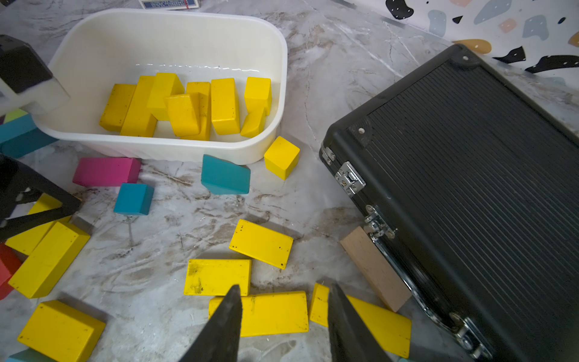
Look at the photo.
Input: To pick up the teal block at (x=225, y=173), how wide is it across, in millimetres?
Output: Looks like 34 millimetres.
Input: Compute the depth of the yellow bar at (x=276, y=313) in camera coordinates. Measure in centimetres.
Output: I'd estimate 18.6 centimetres.
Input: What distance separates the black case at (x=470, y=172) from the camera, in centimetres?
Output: Depth: 18.4 centimetres.
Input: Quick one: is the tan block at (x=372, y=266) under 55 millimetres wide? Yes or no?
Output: Yes
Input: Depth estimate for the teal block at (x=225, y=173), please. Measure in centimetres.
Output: 21.9 centimetres or so.
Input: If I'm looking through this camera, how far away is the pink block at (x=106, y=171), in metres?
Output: Roughly 0.227 metres from the viewpoint.
